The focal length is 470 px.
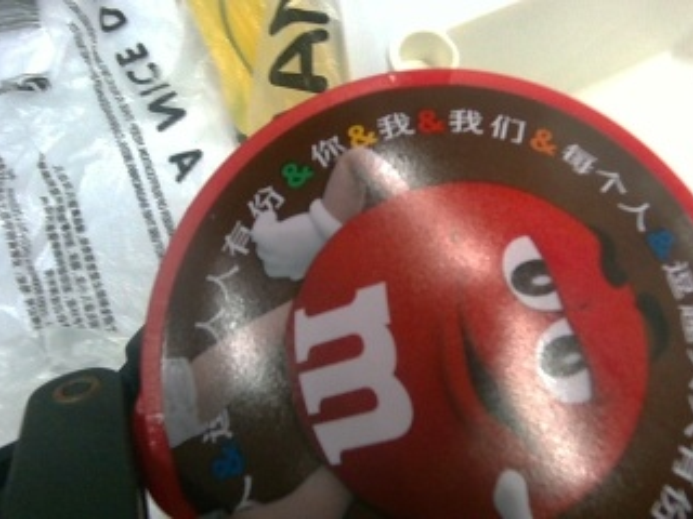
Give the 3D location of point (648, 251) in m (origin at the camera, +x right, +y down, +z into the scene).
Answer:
(0.042, -0.001, 0.062)

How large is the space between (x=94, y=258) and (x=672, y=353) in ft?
0.637

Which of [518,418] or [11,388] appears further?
[11,388]

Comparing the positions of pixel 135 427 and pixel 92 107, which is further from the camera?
pixel 92 107

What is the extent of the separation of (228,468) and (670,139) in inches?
9.49

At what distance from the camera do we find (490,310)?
0.064m

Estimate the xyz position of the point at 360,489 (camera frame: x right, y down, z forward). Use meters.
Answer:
(0.002, 0.030, 0.061)

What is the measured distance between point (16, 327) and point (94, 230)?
0.149 ft

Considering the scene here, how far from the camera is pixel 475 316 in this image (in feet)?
0.209

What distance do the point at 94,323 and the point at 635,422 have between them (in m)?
0.182

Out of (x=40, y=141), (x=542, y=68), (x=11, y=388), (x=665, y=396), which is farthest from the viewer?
(x=40, y=141)

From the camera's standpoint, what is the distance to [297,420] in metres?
0.063

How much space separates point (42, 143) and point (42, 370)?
0.097 m

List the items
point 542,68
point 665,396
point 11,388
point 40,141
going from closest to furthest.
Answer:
point 665,396, point 11,388, point 542,68, point 40,141

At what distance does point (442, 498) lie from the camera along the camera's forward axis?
60 mm

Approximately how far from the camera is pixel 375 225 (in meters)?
0.067

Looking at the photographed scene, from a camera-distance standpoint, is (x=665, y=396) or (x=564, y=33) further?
(x=564, y=33)

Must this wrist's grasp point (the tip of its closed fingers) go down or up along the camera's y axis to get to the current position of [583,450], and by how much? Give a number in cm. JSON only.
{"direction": "down", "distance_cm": 1.9}

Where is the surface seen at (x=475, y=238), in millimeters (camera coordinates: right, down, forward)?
(18, -3, 66)

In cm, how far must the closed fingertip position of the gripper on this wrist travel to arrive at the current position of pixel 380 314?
4.8

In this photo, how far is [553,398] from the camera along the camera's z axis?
6.2 centimetres

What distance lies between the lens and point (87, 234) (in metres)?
0.193

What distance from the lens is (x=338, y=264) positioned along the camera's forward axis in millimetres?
67

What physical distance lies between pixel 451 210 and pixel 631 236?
0.082 ft

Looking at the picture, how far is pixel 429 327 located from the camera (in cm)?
6.4

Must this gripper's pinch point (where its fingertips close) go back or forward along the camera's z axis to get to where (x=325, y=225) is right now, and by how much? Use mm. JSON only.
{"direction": "back", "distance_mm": 44}

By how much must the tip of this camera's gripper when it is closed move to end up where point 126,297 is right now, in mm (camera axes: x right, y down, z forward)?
(-99, 8, 75)
